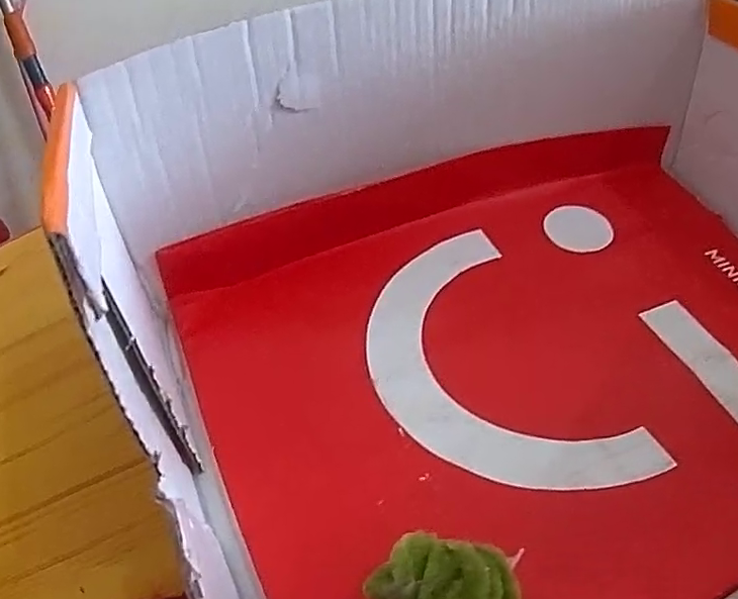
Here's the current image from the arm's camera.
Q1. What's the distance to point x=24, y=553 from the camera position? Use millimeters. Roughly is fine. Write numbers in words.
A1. one hundred eighty millimetres

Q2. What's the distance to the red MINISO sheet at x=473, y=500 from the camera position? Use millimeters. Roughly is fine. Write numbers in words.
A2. one hundred seventy-four millimetres

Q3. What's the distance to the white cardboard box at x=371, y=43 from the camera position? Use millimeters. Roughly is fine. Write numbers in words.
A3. two hundred twenty-two millimetres

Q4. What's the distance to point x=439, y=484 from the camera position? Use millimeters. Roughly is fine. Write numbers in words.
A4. one hundred seventy-nine millimetres

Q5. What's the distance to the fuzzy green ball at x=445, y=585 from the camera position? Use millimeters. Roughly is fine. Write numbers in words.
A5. one hundred twenty-nine millimetres

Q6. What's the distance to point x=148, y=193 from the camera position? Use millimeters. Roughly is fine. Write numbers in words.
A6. two hundred seventeen millimetres

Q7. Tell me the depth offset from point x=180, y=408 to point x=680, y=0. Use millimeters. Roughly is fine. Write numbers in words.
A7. forty-two millimetres

